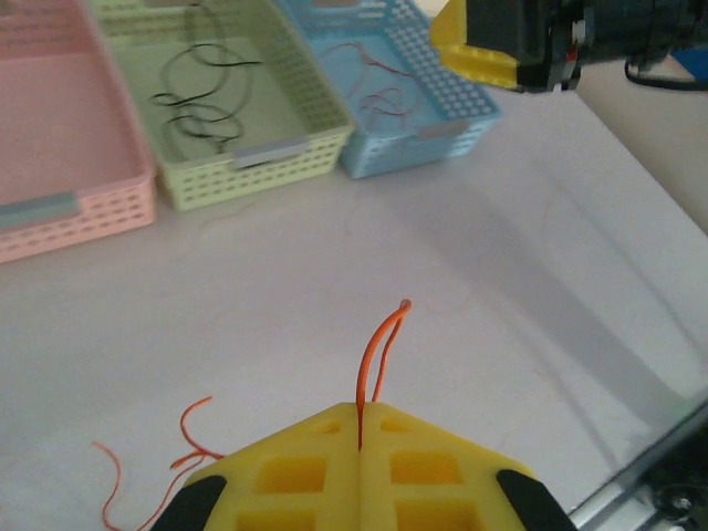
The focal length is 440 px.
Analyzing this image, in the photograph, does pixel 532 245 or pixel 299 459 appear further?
pixel 532 245

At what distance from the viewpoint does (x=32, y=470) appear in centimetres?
32.0

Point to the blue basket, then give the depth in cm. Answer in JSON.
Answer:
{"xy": [408, 149], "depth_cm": 52.7}

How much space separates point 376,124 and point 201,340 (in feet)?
1.209

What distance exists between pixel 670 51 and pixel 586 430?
14.19 inches

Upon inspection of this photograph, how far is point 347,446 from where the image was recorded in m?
0.072

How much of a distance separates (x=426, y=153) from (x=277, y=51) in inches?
9.41

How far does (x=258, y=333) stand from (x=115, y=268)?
0.149 m

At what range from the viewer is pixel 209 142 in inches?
20.08

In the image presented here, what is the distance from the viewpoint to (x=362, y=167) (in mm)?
521

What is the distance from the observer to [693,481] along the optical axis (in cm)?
44.1

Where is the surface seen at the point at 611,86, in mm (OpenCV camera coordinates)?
(451, -313, 757)

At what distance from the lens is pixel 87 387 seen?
35.6 cm

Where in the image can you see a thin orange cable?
(374, 343)

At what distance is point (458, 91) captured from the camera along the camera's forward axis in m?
0.600

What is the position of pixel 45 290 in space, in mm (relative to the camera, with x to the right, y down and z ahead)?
(-276, 23, 385)

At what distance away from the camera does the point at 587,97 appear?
2.610ft

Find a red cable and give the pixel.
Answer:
[378,97]

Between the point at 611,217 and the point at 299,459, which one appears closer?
the point at 299,459

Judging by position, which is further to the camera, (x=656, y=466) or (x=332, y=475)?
(x=656, y=466)
